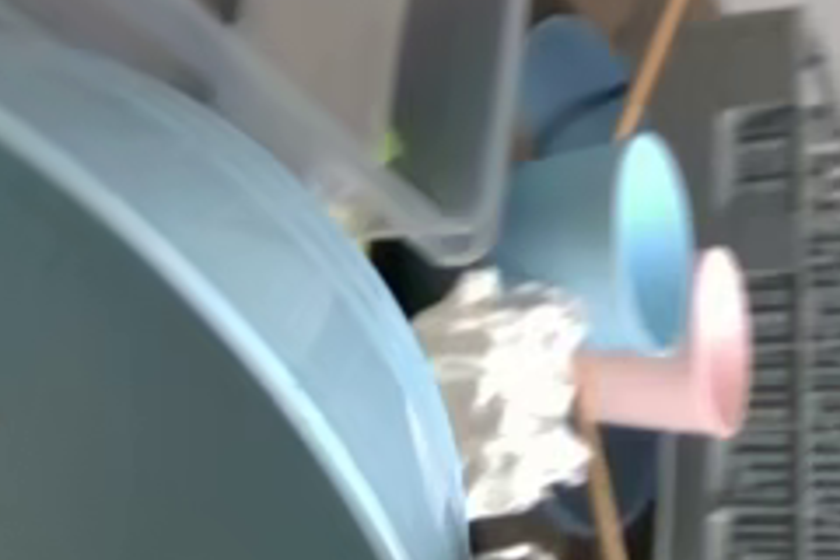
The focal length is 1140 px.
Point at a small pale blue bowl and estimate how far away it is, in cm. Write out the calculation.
Position in the image: (600, 236)
Edges: (595, 148), (595, 348)
Apparent size = 348 - 148 = 200 px
Physical size: about 6.7 cm
Depth = focal length * physical size / apparent size = 1140 * 6.7 / 200 = 38.2 cm
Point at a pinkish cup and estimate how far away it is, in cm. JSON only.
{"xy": [677, 390], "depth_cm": 43.8}
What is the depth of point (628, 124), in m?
0.496
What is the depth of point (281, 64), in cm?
31.1
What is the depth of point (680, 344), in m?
0.429
